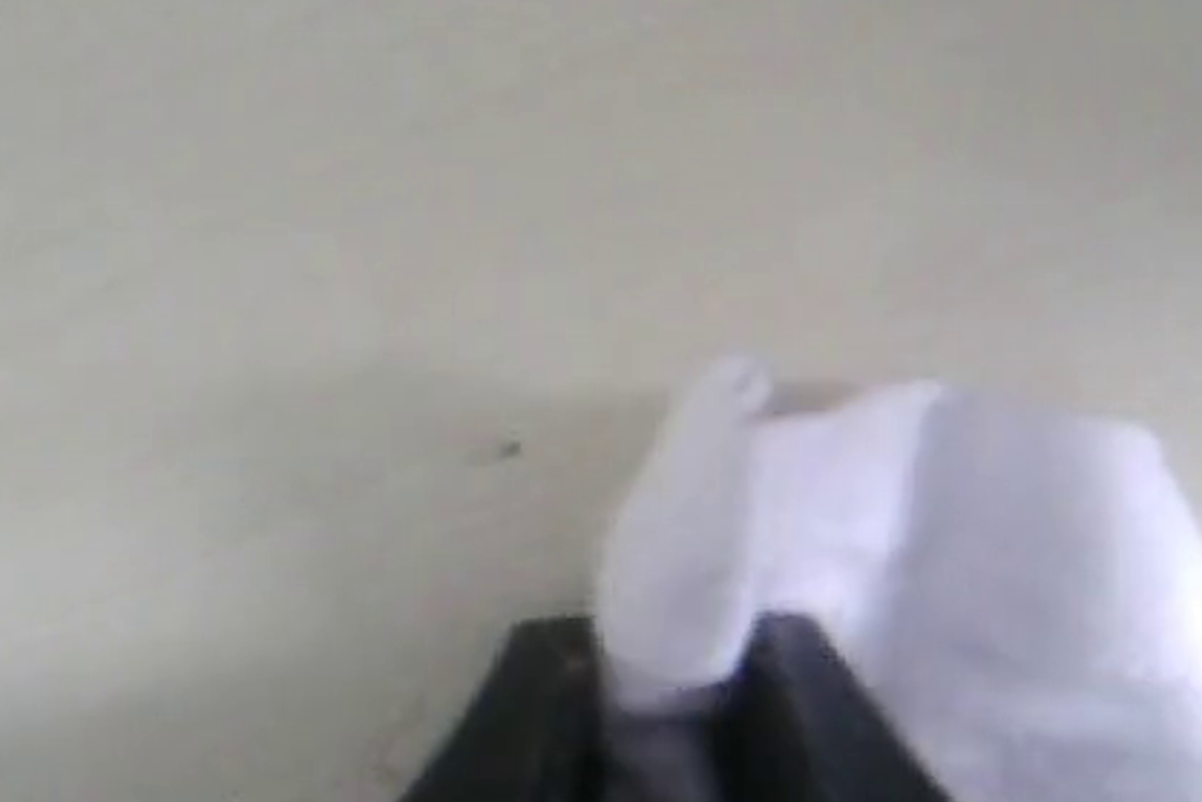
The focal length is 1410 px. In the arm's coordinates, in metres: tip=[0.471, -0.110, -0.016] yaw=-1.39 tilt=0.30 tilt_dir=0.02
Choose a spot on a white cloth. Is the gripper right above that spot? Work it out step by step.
White cloth: at (703, 556)
Spot straight below the gripper: (672, 723)
Error right in the image ≈ 0.003 m
Error up in the image ≈ 0.013 m
Image right, in the arm's axes = (cos(yaw), sin(yaw)) = (cos(-1.39), sin(-1.39)) = (0.180, -0.984)
Image up, in the arm's axes = (-sin(yaw), cos(yaw)) = (0.984, 0.180)
Move = error right * image right + error up * image up = 0.003 * (0.180, -0.984) + 0.013 * (0.984, 0.180) = (0.013, -0.001) m
New position = tip + move = (0.471, -0.110) + (0.013, -0.001) = (0.484, -0.111) m
Distance to move = sqrt(0.013^2 + (-0.001)^2) = 0.013 m
Lined up (within 0.02 m)? 0.013 < 0.02, so yes
